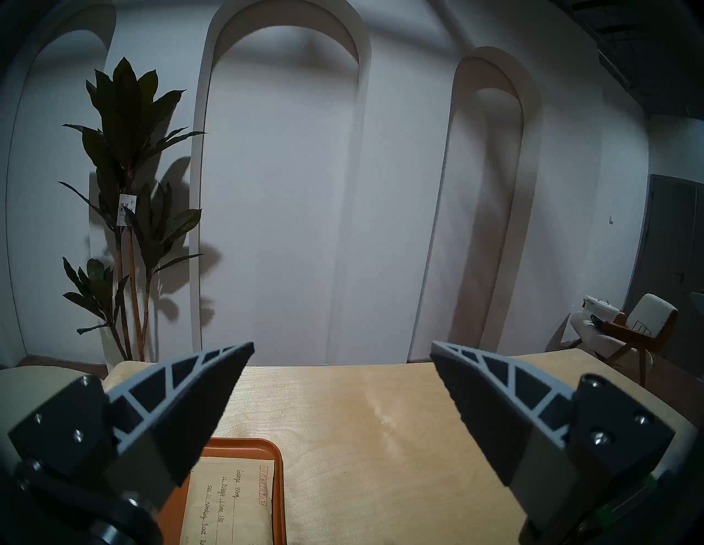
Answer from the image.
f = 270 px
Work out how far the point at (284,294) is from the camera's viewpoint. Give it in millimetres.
1589 millimetres

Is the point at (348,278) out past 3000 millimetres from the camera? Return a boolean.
False

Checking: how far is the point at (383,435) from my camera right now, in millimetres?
377 millimetres

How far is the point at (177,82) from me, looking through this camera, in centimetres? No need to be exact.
101 centimetres

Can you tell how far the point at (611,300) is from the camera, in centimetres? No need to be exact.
264 centimetres

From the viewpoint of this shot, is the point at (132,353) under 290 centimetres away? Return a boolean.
True

